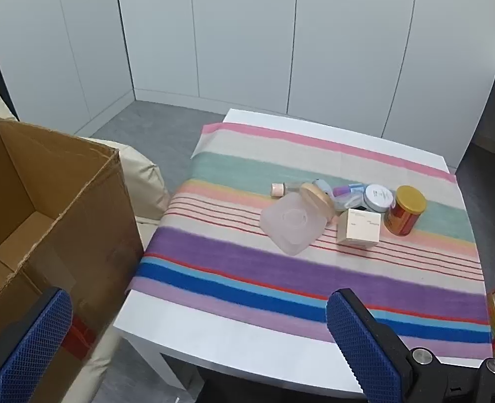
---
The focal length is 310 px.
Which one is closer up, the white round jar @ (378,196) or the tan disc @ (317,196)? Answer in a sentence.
The closer one is the tan disc.

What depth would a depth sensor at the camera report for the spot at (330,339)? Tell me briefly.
Close to 33.8cm.

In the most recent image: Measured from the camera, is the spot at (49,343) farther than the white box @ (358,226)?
no

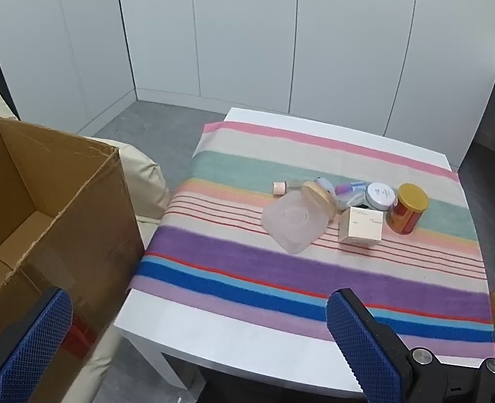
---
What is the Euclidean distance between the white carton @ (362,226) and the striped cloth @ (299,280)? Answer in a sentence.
It's about 11.1cm.

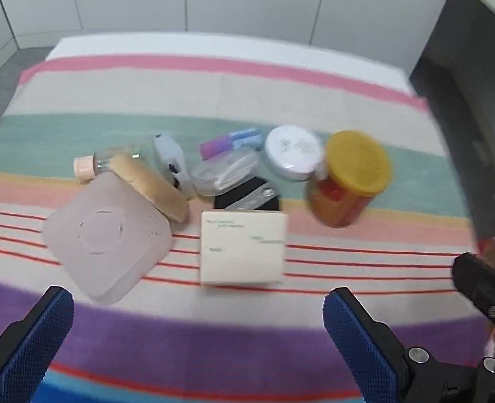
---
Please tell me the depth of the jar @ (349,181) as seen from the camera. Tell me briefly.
20.5cm or so.

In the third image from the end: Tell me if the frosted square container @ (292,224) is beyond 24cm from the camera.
yes

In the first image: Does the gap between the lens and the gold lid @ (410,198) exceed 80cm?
no

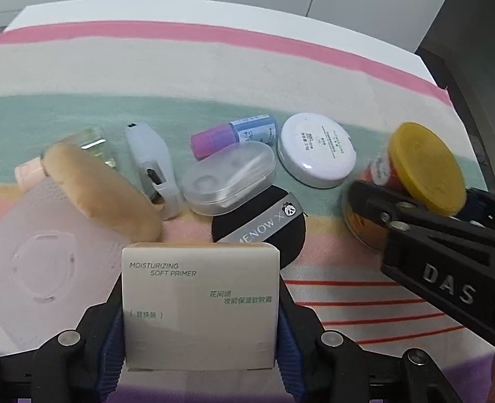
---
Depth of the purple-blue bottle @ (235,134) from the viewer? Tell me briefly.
Approximately 18.6cm.

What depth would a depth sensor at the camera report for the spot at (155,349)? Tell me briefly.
8.8cm or so.

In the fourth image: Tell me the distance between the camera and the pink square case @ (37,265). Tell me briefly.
12.1cm, roughly.

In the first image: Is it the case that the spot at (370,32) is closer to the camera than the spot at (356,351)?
no

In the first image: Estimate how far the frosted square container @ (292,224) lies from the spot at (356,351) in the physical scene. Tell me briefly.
Just about 34.8cm.

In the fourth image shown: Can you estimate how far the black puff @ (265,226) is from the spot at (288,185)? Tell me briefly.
Roughly 4.3cm.

